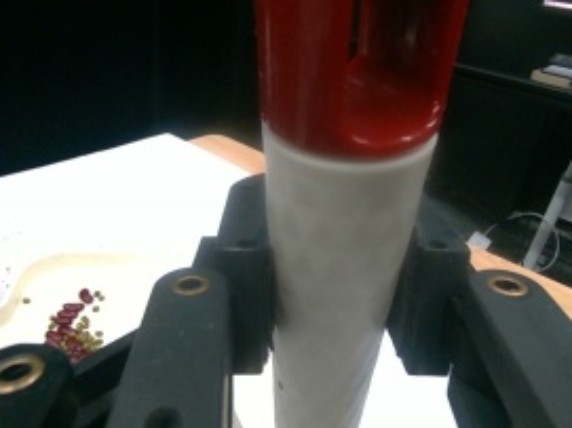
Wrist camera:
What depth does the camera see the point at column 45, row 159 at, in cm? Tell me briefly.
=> It's roughly 124.6 centimeters from the lens.
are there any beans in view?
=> yes, on the left
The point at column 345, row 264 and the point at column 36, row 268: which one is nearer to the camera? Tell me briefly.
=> the point at column 345, row 264
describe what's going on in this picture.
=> a dark gripper is holding a white cylindrical object with a glossy red top over a white-covered table. to the left, a pale tray holds a small pile of dark red and greenish beans. the background is mostly dark, with a cable and a metal leg on the right.
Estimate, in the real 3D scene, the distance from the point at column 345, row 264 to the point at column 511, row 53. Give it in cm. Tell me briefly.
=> ~193.1 centimeters
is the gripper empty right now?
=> no, it's holding something
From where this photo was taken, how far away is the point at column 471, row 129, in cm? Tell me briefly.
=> It's 178.8 centimeters away.
